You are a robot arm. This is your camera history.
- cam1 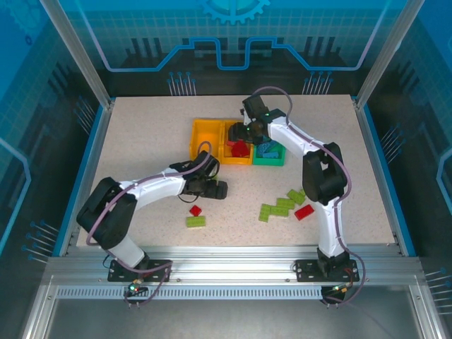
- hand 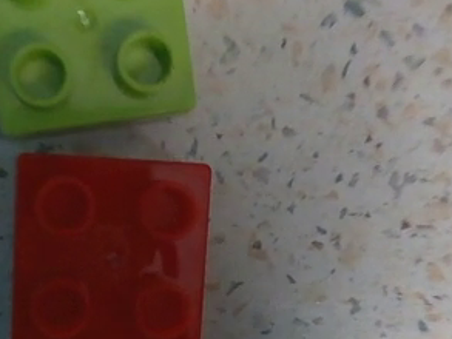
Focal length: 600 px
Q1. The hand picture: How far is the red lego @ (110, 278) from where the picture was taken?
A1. Around 94 mm

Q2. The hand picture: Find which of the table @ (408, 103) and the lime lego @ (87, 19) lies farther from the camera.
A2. The table

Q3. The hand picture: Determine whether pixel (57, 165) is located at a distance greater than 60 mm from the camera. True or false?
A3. True

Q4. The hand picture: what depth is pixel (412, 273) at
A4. Around 132 mm

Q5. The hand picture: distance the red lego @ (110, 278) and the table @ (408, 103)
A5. Around 73 mm

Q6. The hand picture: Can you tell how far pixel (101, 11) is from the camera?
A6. Around 94 mm

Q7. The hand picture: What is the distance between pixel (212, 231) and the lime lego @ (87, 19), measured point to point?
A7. Around 48 mm

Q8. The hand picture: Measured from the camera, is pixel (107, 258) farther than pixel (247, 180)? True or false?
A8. False

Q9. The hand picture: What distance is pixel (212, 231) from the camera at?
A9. Around 120 mm

